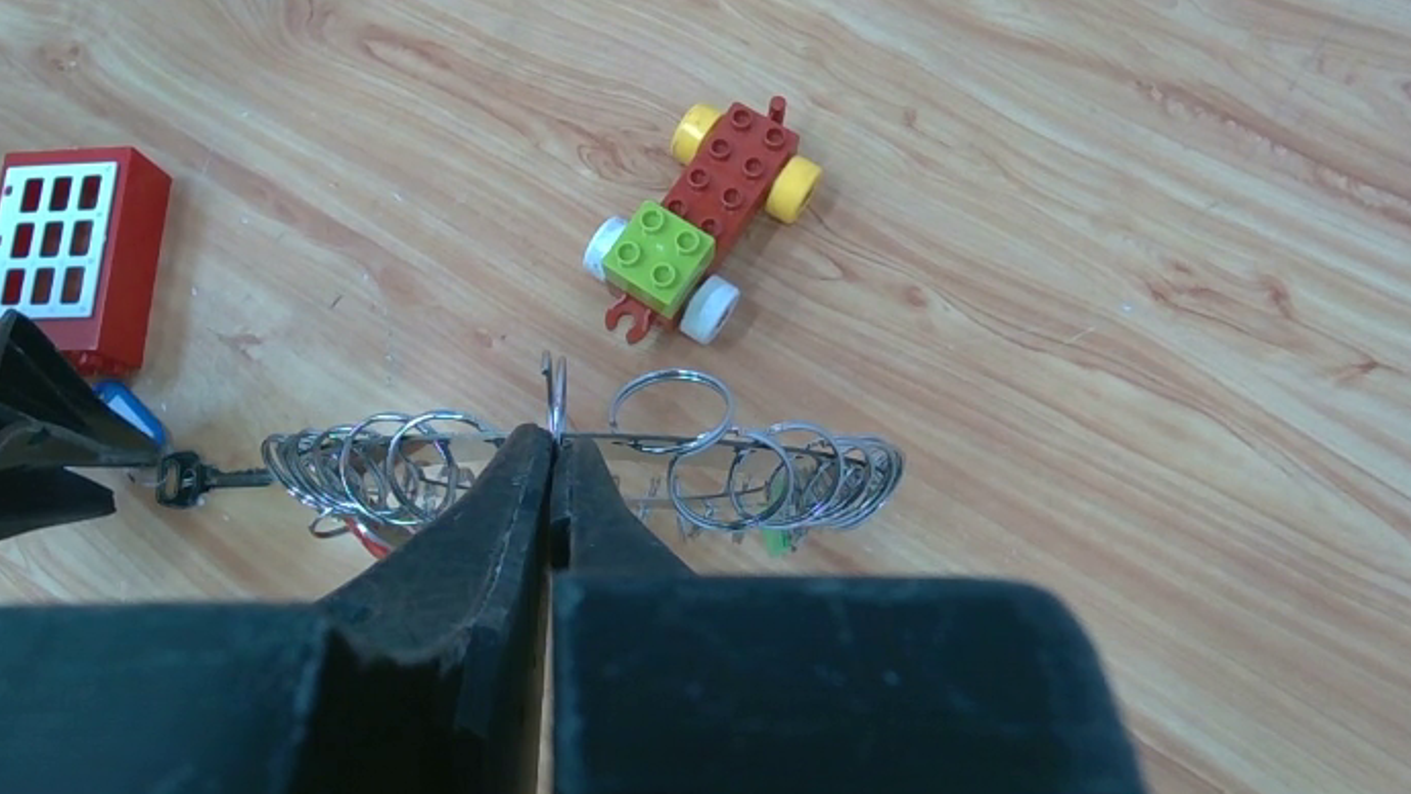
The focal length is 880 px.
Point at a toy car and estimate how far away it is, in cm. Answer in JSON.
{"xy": [655, 252], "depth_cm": 33.6}
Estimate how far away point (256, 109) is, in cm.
42.9
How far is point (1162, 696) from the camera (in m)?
0.316
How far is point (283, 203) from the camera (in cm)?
41.3
